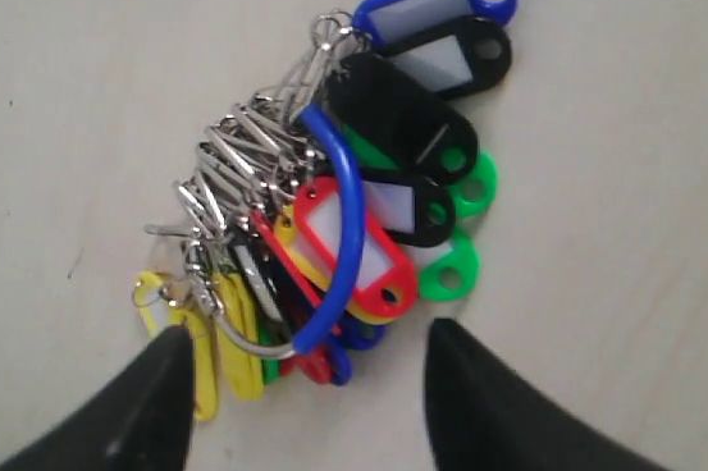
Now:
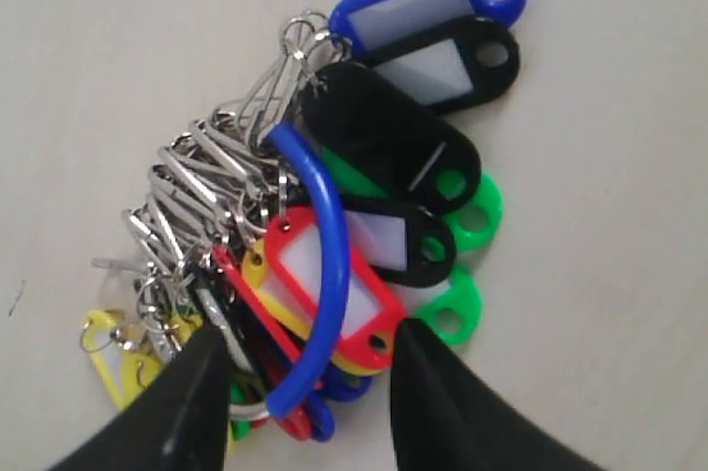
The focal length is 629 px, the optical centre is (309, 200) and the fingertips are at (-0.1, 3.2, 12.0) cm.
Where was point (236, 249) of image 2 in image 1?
[270, 216]
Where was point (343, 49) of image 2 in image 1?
[364, 42]
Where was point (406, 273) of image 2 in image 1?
[413, 235]
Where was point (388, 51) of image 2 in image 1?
[402, 45]
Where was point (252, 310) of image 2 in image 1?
[283, 265]
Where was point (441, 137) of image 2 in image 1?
[444, 119]
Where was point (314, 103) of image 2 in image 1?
[338, 88]
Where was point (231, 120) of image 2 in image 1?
[267, 104]
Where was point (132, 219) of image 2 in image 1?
[181, 189]
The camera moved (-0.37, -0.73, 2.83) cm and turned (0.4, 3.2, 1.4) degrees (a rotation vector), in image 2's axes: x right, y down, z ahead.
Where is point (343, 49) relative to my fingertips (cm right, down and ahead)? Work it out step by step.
Same point in image 1: (364, 42)
Lens distortion: small
Without the rotation = (364, 42) rotated by (-0.4, -3.2, -1.4) degrees = (325, 46)
Disparity in x = 325 - 343 = -18 px
Pixels from centre = 325 - 309 = 16 px
Depth = (focal length · move right - pixels from centre · move ahead) / disparity = (629 · (-0.37) - 16 · 2.83) / (-18) = (-232.73 - 45.28) / (-18) = -278.01 / (-18) = 15.4 cm
Right of the camera = (x - centre x) · depth / focal length = (343 - 309) · 15.4 / 629 = 0.8 cm
Down from the camera = (y - centre y) · depth / focal length = (49 - 200) · 15.4 / 629 = -3.7 cm
From the fingertips = (right, down, depth) - fingertips = (0.8, -3.7, 15.4) - (-0.1, 3.2, 12.0) = (0.9, -6.9, 3.4) cm
Between the fingers? no
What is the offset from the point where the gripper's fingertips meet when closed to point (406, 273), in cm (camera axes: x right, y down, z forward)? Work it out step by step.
Same point in image 1: (413, 235)
Lens distortion: small
Without the rotation = (413, 235) rotated by (-0.4, -3.2, -1.4) degrees = (378, 237)
Disparity in y = 237 - 273 = -36 px
Pixels from centre = 237 - 200 = 37 px
Depth = (focal length · move down - pixels from centre · move ahead) / disparity = (629 · (-0.73) - 37 · 2.83) / (-36) = (-459.17 - 104.71) / (-36) = -563.88 / (-36) = 15.7 cm
Right of the camera = (x - centre x) · depth / focal length = (406 - 309) · 15.7 / 629 = 2.4 cm
Down from the camera = (y - centre y) · depth / focal length = (273 - 200) · 15.7 / 629 = 1.8 cm
From the fingertips = (right, down, depth) - fingertips = (2.4, 1.8, 15.7) - (-0.1, 3.2, 12.0) = (2.5, -1.4, 3.7) cm
Between the fingers? no
